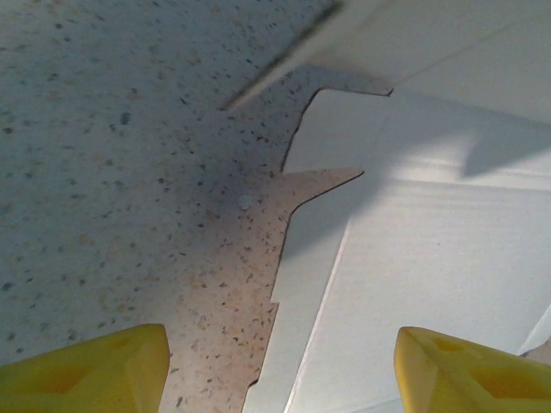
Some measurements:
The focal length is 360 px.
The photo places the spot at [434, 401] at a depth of 70 millimetres.
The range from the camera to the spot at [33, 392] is 61 millimetres.
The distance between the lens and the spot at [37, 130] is 138 millimetres.
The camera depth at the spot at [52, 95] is 141 millimetres.
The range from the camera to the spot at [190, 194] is 164 millimetres.
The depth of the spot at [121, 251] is 150 millimetres.
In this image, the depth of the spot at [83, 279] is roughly 143 millimetres.
